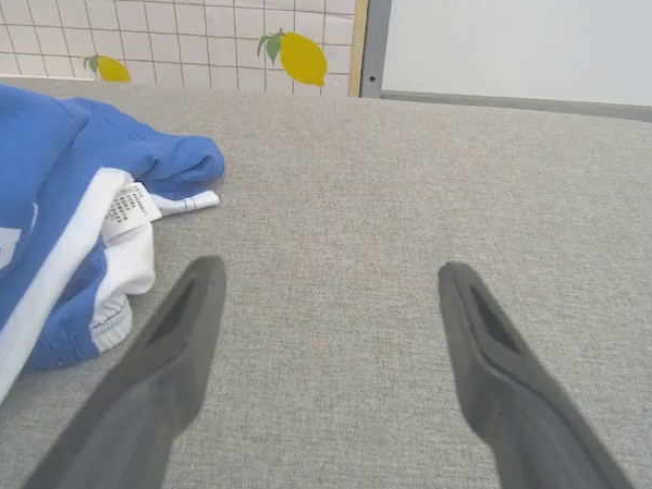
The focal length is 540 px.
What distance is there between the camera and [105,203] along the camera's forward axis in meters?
0.219

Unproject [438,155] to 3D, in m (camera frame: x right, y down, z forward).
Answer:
(0.077, -0.061, 0.365)

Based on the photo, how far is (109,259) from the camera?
214mm

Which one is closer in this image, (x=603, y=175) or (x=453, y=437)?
(x=453, y=437)

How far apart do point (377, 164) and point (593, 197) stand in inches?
5.31

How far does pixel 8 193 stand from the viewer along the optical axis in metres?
0.183

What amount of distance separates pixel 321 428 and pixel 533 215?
0.614 ft

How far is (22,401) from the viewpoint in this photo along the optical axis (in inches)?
7.98

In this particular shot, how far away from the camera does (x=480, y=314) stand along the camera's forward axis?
3.73 inches

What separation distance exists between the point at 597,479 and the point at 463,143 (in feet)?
1.120

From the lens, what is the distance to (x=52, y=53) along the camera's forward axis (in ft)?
2.984

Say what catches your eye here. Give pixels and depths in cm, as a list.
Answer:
- small white label (133,210): 23.8 cm

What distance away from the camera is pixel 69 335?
0.671 feet

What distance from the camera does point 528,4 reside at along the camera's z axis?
1.006 m

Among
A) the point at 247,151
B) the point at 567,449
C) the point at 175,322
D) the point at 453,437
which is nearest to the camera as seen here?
the point at 567,449

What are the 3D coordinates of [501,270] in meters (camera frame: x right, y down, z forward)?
(0.089, 0.013, 0.273)

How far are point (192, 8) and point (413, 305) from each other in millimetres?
776

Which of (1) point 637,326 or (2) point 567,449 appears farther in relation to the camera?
(1) point 637,326
